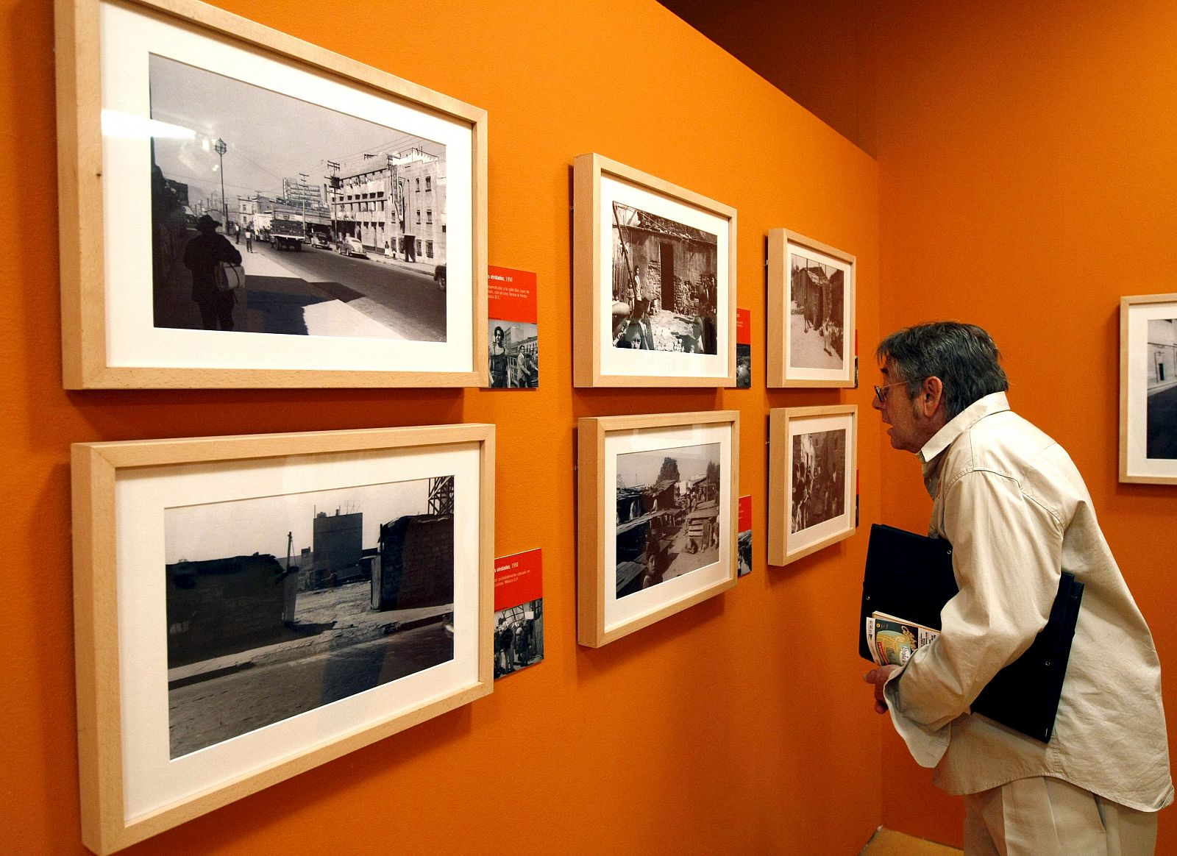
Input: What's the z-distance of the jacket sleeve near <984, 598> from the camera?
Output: About 158 cm from the camera.
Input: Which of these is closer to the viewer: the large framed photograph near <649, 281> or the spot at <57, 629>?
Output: The spot at <57, 629>, I think.
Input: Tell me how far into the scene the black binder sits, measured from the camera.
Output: The black binder sits about 176 cm away.
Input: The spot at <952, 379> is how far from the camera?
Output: 183 cm or so.
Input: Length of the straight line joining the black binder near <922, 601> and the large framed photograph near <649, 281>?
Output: approx 76 cm
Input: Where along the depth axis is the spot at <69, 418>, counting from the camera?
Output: About 104 cm from the camera.
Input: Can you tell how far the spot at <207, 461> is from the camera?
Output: Looks like 109 cm.
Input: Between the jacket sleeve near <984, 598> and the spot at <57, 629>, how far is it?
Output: Looks like 133 cm.
